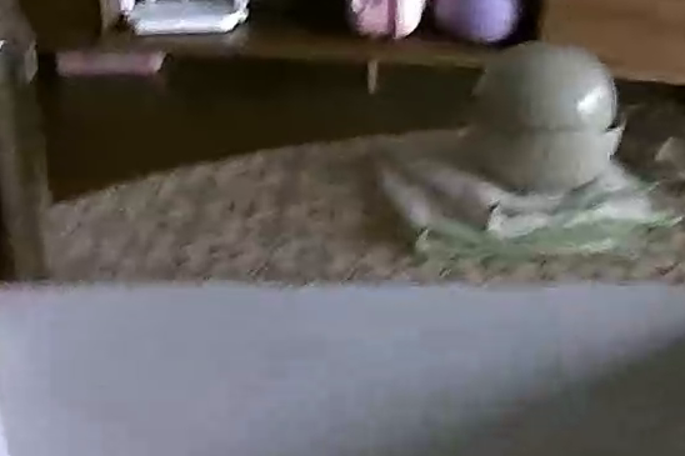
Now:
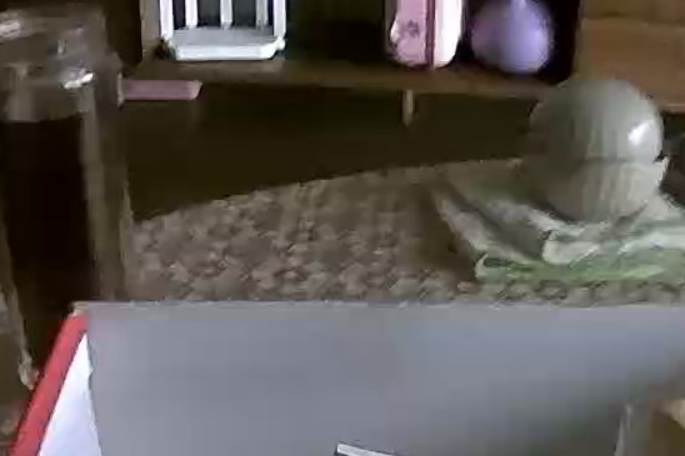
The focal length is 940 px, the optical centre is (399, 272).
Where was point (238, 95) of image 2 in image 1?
[200, 67]
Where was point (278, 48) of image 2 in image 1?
[239, 19]
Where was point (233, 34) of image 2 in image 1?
[194, 6]
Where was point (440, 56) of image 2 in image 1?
[403, 26]
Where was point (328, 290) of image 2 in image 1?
[260, 268]
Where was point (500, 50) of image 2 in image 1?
[465, 19]
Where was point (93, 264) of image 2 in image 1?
[7, 246]
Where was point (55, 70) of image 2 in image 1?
out of view
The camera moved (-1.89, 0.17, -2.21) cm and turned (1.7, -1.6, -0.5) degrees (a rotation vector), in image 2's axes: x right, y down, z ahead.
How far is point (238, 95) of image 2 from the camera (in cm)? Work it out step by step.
Same point in image 1: (200, 67)
Lens distortion: too large to triangulate
Depth ≈ 201.2 cm
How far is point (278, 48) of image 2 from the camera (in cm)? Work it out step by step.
Same point in image 1: (239, 19)
Lens distortion: too large to triangulate
Depth ≈ 185.4 cm
